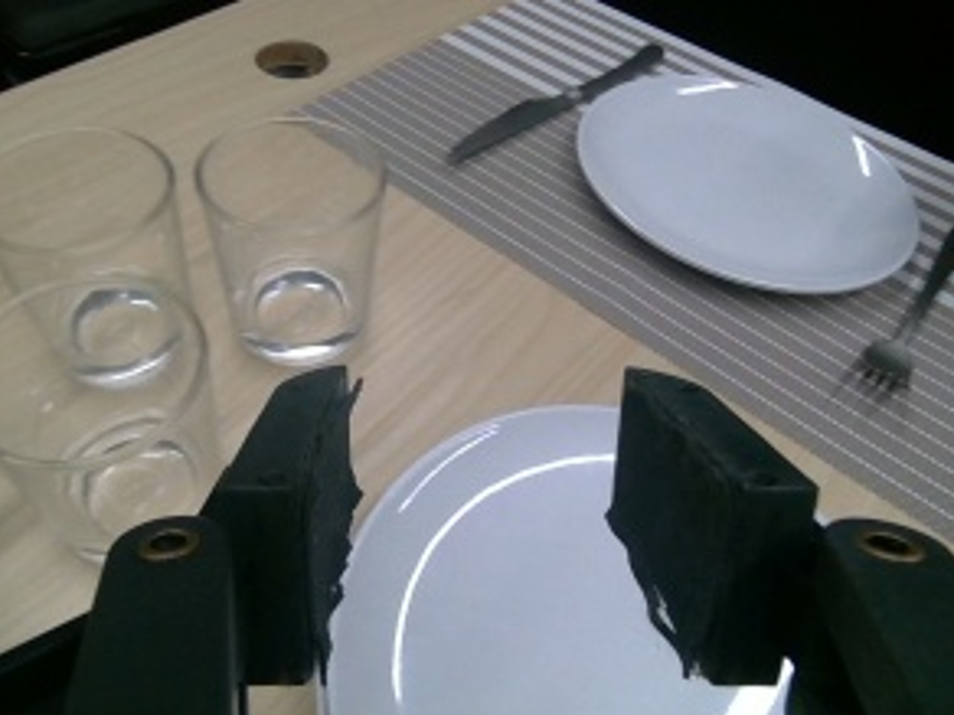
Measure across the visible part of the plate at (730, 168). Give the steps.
Physical size ≈ 20.1 cm
Opposite edges: (578, 156), (917, 212)
Apparent size = √((917 − 578)² + (212 − 156)²) = 344 px
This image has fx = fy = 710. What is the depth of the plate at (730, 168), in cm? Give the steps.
Depth = focal length × physical size / apparent size = 710 × 20.1 / 344 = 41.5 cm
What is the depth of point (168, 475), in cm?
22.4
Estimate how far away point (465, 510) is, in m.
0.276
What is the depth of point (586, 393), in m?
0.331
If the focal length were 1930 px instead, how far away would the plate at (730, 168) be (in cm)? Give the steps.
Depth = focal length × physical size / apparent size = 1930 × 20.1 / 344 = 112.8 cm
